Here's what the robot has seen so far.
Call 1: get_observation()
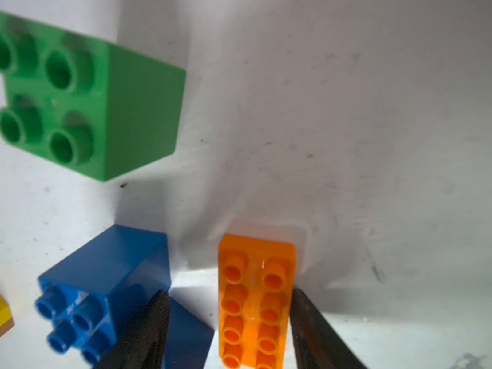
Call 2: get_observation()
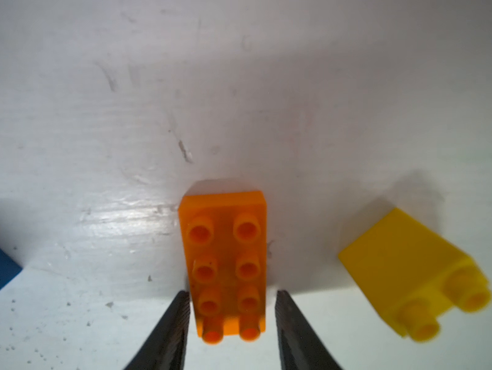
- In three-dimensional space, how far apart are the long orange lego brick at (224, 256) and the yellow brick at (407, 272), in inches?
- They're about 2.5 inches apart.
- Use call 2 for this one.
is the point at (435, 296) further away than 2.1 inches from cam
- yes
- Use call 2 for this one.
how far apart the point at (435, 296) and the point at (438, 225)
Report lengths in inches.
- Looks like 1.6 inches.
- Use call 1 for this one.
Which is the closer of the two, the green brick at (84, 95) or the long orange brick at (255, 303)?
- The closer one is the green brick.
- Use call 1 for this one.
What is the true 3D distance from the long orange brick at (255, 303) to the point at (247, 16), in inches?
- Around 3.9 inches.
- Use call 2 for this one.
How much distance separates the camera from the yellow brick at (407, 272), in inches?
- Estimated at 3.0 inches.
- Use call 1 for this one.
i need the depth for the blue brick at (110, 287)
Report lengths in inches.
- 2.7 inches or so.
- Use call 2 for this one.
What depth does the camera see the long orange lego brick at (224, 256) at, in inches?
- Roughly 3.1 inches from the viewpoint.
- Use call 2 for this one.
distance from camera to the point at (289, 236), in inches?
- Roughly 3.7 inches.
